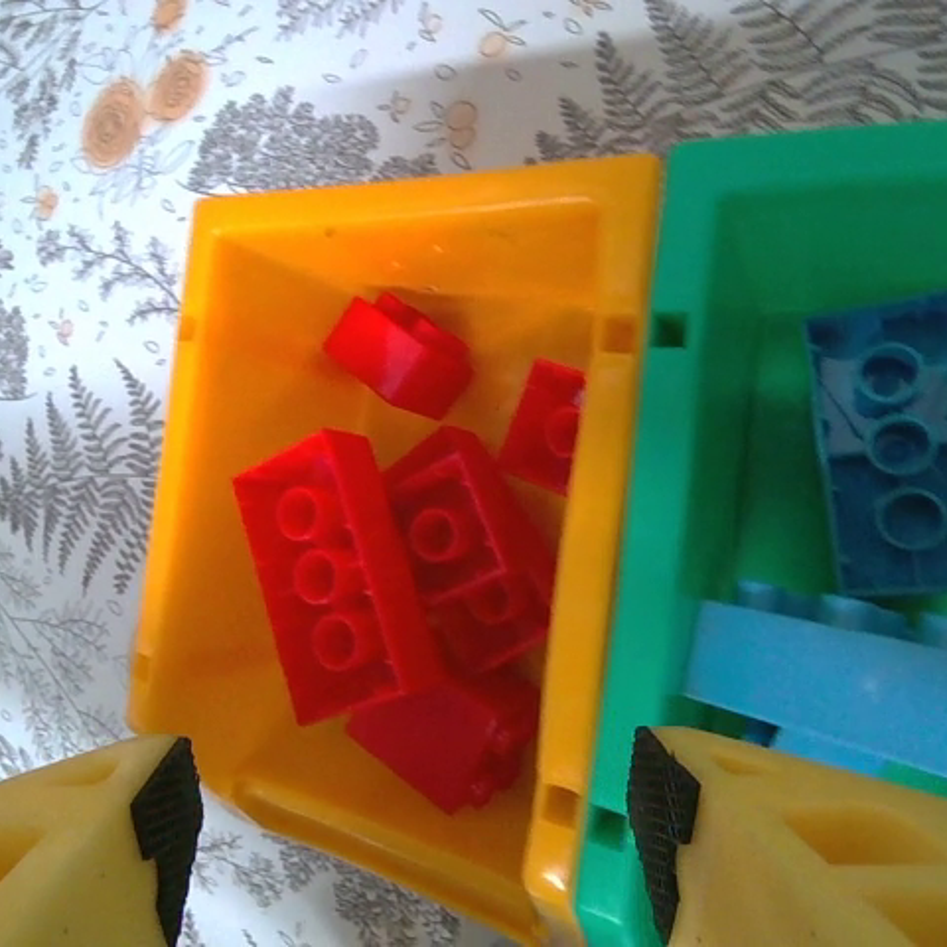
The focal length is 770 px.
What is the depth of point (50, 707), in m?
0.339
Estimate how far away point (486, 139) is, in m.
0.249
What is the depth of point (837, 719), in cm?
12.7
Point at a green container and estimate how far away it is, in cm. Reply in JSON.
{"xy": [786, 227], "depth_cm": 14.4}
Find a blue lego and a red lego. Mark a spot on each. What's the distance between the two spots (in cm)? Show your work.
Blue lego: at (896, 375), depth ~ 16.8 cm
Red lego: at (356, 642), depth ~ 17.5 cm
Difference in the image plane ~ 13.3 cm
Depth difference = 17.5 - 16.8 = 0.7 cm
Straight-line distance = sqrt(difference in the image plane**2 + depth difference**2) = sqrt(13.3**2 + 0.7**2) = 13.3 cm
